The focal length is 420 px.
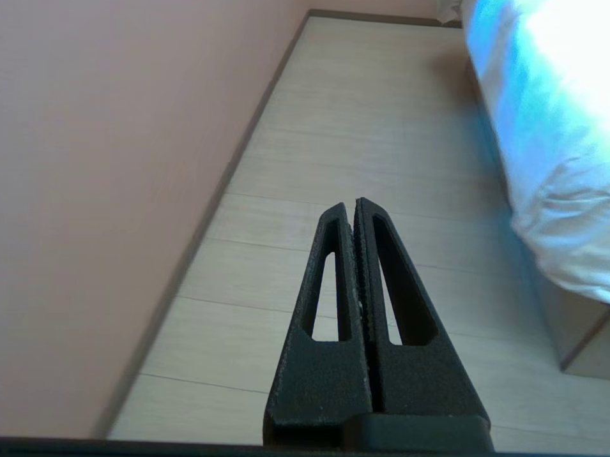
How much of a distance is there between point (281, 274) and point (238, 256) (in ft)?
0.415

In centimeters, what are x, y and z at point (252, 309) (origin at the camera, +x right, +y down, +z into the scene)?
(-12.0, 18.5, 95.6)

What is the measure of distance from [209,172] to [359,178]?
0.473 meters

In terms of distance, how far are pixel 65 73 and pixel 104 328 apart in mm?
414

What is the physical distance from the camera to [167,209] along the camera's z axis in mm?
907

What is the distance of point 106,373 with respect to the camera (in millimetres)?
740

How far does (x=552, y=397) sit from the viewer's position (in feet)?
2.646

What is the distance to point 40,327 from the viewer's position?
566mm

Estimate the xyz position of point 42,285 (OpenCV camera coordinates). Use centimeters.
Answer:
(-35.3, 7.7, 56.2)

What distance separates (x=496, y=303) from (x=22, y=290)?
935 millimetres

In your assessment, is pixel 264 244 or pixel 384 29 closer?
pixel 264 244

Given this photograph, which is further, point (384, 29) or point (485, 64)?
point (384, 29)

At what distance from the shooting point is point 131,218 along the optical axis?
2.526 ft

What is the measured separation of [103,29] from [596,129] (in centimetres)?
71.0

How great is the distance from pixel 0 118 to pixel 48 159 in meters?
0.085

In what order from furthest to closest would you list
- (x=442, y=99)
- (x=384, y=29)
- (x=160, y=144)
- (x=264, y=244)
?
(x=384, y=29) > (x=442, y=99) > (x=264, y=244) > (x=160, y=144)

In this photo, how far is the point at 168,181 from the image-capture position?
0.899 metres

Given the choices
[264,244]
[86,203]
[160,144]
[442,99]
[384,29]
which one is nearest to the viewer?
[86,203]

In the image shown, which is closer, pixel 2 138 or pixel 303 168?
pixel 2 138

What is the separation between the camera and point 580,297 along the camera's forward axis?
0.789m

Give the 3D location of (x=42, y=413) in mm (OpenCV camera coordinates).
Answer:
(-373, 263, 590)

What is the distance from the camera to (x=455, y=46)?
2.121m

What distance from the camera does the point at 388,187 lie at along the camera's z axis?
128.2cm
